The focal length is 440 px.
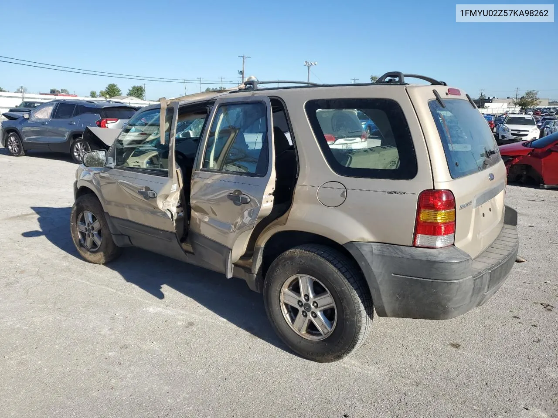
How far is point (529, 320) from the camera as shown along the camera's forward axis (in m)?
3.67

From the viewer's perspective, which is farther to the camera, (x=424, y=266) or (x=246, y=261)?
(x=246, y=261)

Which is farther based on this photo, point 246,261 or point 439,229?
point 246,261

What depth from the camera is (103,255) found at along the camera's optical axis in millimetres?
4824

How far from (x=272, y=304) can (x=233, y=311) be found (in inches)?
29.6

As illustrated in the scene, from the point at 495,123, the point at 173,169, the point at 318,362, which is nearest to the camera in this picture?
the point at 318,362

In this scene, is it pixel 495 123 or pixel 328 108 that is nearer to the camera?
pixel 328 108

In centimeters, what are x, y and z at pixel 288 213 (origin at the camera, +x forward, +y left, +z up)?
(311, -7, -3)

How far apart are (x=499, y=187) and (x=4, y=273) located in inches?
193

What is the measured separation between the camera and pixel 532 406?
103 inches

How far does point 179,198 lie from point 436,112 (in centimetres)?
224

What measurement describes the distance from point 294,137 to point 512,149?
28.9ft

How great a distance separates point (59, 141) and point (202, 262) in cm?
1126

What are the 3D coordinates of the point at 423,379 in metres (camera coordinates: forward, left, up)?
(2.92, -0.96, -1.13)

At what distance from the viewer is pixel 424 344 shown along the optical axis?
11.0 ft

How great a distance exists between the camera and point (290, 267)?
309cm

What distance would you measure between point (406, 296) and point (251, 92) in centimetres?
199

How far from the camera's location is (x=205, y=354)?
3.21 m

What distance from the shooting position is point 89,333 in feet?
11.5

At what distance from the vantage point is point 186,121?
4.41 meters

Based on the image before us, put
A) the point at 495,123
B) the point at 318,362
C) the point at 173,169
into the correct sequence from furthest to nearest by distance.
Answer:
the point at 495,123
the point at 173,169
the point at 318,362

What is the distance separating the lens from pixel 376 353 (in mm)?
3225

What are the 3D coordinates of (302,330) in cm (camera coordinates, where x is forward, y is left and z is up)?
(316, -17, -87)
